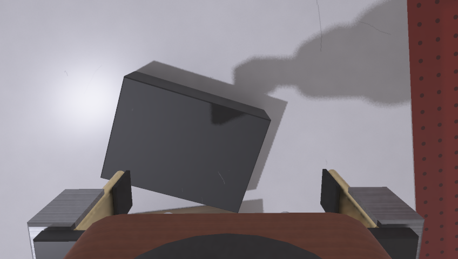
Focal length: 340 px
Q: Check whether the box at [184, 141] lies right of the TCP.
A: nope
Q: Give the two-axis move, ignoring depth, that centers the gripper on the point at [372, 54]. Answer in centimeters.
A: 11.7 right, 5.9 up
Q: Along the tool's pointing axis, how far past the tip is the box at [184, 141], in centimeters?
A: 8.7
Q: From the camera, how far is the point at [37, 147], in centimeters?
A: 27.5
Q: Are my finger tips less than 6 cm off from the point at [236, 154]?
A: nope
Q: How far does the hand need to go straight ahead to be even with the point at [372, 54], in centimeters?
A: 12.7
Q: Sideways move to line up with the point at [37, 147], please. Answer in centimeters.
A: 15.5 left
